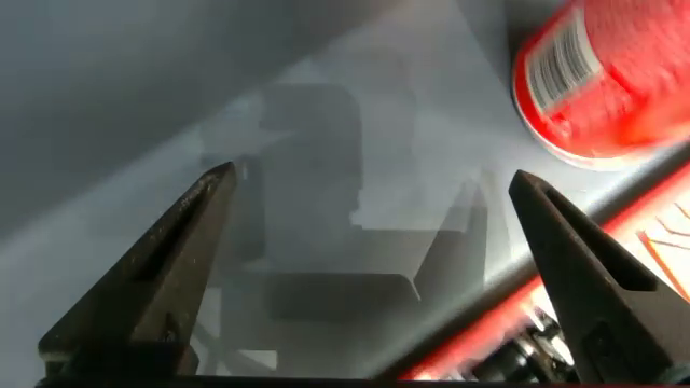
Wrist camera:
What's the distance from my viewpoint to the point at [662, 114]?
0.114 metres
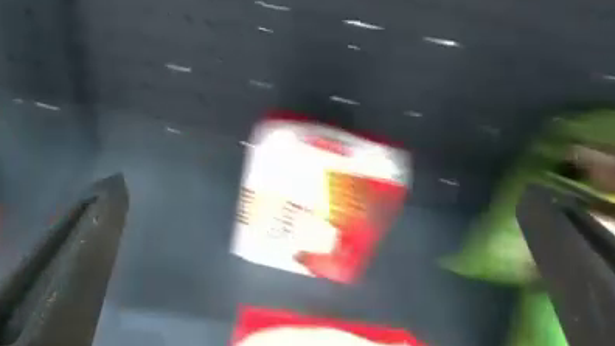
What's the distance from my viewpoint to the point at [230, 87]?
0.456 metres
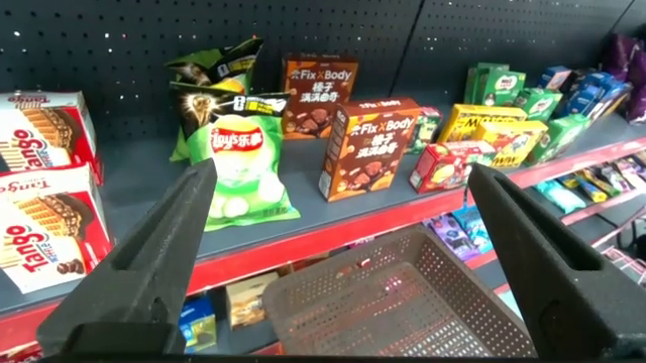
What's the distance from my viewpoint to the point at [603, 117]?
1.125 metres
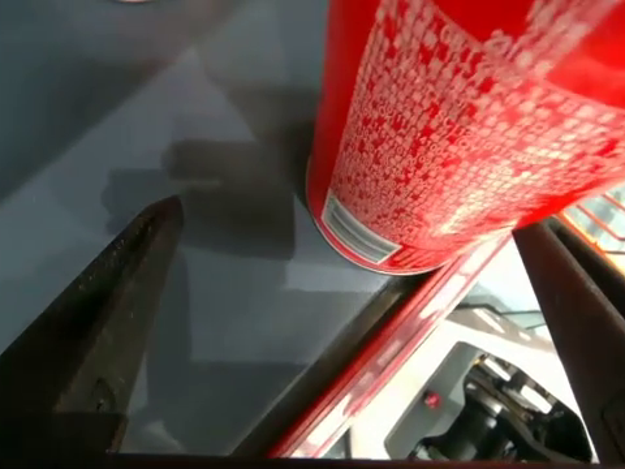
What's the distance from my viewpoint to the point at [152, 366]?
0.143 metres
